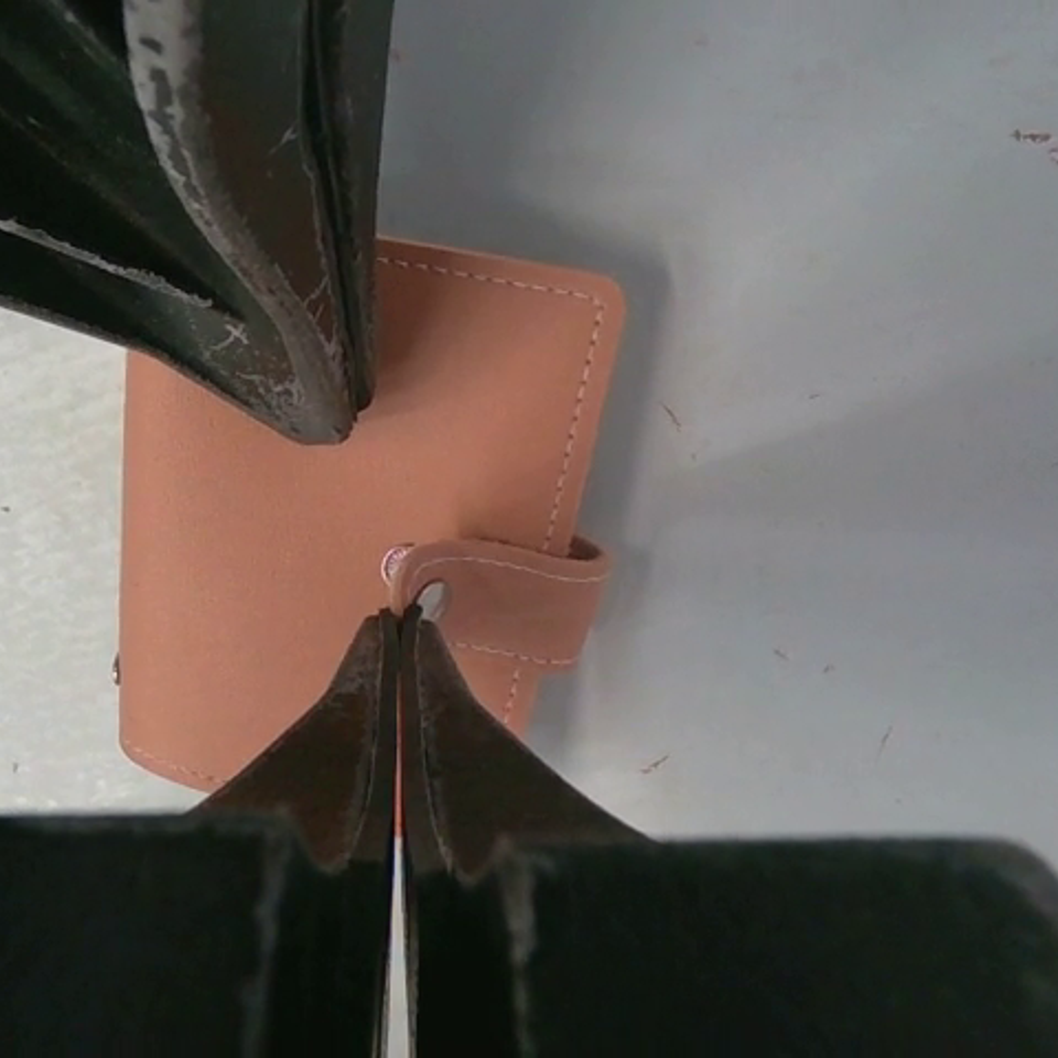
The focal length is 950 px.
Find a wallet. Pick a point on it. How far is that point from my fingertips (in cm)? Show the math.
Where the fingertips would meet: pixel (399, 637), depth: about 14.9 cm
Wallet: pixel (287, 538), depth: about 16.1 cm
Ahead = object depth - fingertip depth = 16.1 - 14.9 = 1.2 cm
Right of the fingertips: about -1.9 cm
Down from the fingertips: about -1.5 cm
Total distance = sqrt(ahead^2 + right^2 + down^2) = sqrt(1.2^2 + (-1.9)^2 + (-1.5)^2) = 2.7 cm
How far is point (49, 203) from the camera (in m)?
0.099
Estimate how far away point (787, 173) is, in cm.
13.7
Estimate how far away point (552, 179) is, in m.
0.144
